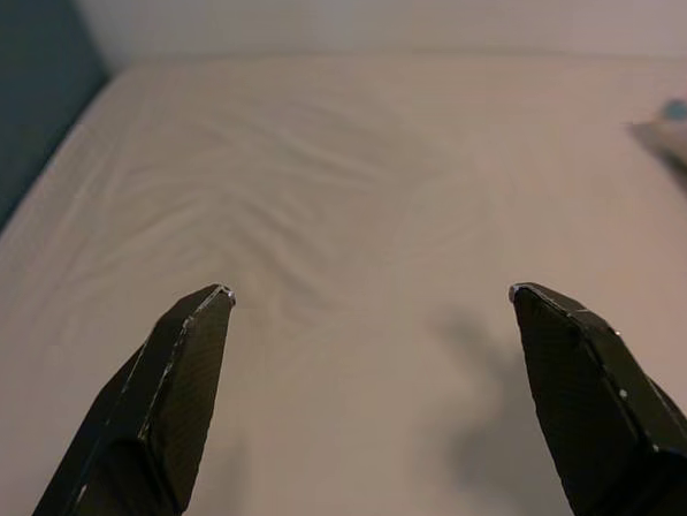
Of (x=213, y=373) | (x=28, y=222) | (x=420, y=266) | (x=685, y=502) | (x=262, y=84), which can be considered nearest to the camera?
(x=685, y=502)

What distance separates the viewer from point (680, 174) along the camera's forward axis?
0.596 m

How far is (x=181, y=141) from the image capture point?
0.741 m

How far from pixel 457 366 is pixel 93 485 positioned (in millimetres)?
409

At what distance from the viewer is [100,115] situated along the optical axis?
0.784m

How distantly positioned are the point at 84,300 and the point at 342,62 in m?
0.585

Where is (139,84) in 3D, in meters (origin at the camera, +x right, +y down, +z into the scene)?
(-0.364, -0.310, 0.831)

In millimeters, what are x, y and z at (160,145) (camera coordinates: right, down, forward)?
(-289, -177, 736)

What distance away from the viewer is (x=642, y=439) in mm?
67

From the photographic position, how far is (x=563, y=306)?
0.092 metres

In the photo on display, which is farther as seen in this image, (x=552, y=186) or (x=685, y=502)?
(x=552, y=186)

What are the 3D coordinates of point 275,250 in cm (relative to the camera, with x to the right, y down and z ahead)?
(-8.0, -0.9, 55.5)

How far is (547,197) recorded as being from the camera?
0.576 meters

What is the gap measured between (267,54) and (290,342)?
61.3cm

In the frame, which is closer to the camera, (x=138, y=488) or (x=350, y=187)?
(x=138, y=488)

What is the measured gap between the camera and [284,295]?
51.3cm

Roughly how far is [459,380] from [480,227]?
0.196 m

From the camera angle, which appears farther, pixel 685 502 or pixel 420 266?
pixel 420 266

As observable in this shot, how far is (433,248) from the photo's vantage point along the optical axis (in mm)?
534

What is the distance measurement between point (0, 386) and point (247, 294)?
0.257 meters

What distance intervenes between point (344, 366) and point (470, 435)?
0.418ft

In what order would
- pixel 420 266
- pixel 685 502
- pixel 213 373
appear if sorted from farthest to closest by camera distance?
pixel 420 266
pixel 213 373
pixel 685 502

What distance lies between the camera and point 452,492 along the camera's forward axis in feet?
1.232
